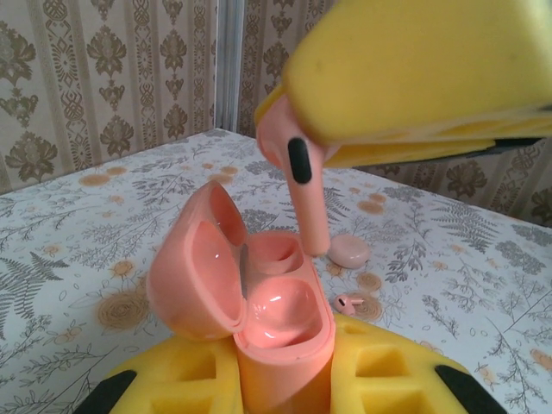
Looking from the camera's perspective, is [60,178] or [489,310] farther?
[60,178]

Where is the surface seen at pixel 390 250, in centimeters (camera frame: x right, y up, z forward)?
(13.9, -5.4, 42.0)

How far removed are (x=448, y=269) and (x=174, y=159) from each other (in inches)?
17.84

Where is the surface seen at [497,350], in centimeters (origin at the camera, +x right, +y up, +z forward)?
(19.7, -12.9, 30.0)

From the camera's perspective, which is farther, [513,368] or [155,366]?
[513,368]

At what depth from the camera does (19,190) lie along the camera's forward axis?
43.6cm

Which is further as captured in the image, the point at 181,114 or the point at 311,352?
the point at 181,114

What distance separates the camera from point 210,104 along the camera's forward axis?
2.553ft

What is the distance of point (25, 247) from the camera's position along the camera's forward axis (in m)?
0.343

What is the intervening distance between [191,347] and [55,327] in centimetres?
26.3

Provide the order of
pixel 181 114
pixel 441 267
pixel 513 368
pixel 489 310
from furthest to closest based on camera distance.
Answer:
pixel 181 114
pixel 441 267
pixel 489 310
pixel 513 368

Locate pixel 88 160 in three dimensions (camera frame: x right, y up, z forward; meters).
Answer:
(-0.317, 0.078, 0.555)

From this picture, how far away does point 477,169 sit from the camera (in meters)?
0.599

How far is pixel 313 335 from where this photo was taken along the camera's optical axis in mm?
69

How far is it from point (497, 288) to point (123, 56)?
0.632 metres

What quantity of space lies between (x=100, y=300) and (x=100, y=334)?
38mm

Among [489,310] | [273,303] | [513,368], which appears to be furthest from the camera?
[489,310]

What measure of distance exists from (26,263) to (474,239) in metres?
0.541

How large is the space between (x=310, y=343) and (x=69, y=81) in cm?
56.7

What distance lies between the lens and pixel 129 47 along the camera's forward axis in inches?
21.80

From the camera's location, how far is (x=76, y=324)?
0.271 metres

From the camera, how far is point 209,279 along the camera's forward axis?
6.4 centimetres

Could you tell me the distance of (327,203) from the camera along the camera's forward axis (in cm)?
51.1
